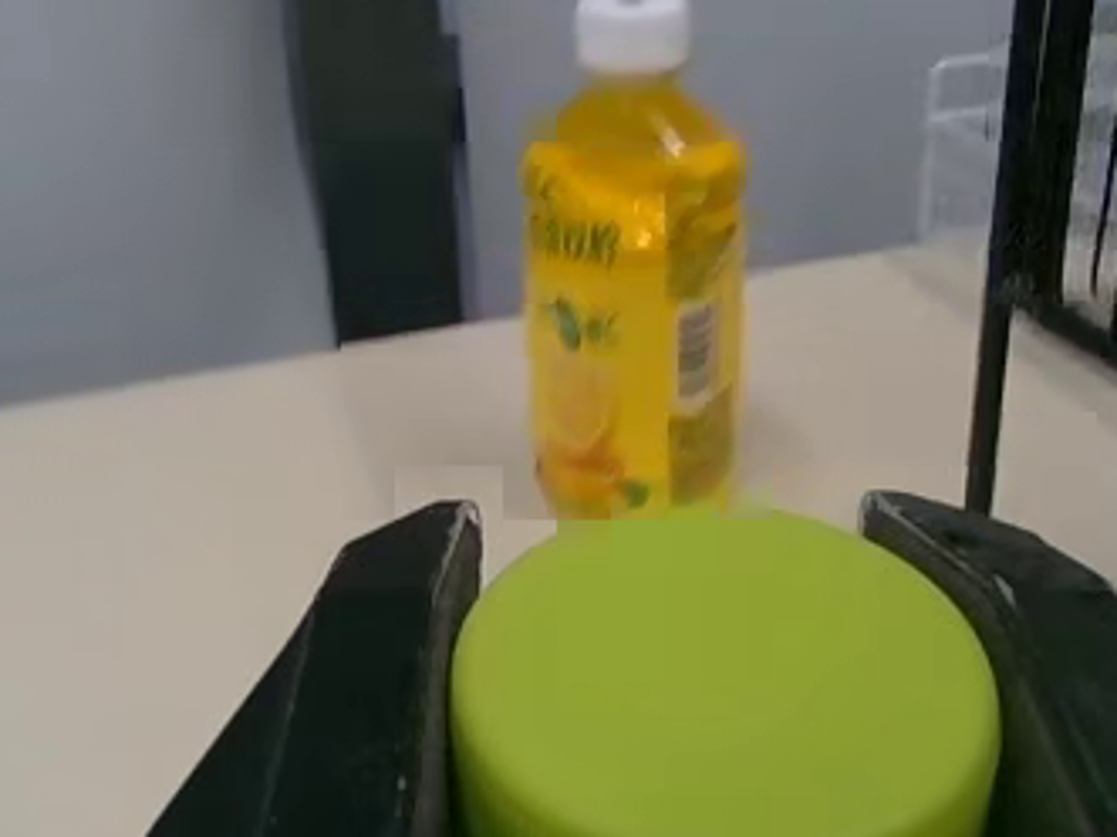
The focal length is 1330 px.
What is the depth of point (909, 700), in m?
0.071
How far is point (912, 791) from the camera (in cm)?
6.6
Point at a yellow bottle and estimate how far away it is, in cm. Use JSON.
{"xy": [632, 261], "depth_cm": 36.3}
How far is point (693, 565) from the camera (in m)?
0.082
